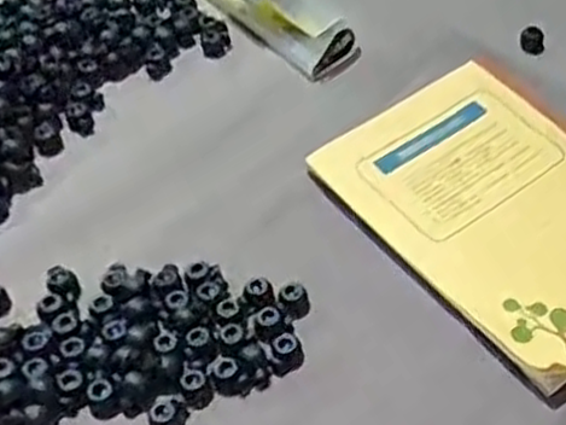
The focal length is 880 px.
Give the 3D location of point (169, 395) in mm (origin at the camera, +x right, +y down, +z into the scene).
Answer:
(-54, 90, 441)

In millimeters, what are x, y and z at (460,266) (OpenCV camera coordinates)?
(96, 28, 466)

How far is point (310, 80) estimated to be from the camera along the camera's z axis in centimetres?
60.5

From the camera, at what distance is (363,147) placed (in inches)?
21.11

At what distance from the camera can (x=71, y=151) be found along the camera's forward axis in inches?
22.88

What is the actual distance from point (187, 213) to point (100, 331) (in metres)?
0.10

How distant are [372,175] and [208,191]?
0.10 meters

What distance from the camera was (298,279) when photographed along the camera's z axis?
49.5cm

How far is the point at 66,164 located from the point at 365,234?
0.19m

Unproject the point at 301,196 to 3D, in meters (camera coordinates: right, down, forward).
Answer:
(0.012, -0.009, 0.528)

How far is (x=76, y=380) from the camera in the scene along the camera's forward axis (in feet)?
1.48

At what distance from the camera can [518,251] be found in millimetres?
474

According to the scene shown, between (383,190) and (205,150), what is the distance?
123 millimetres

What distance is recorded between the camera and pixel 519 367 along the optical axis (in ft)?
1.40

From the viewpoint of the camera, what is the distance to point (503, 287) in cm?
45.7

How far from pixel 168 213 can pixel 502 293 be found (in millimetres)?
204

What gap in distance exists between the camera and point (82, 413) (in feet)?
1.46

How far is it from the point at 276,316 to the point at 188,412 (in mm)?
67
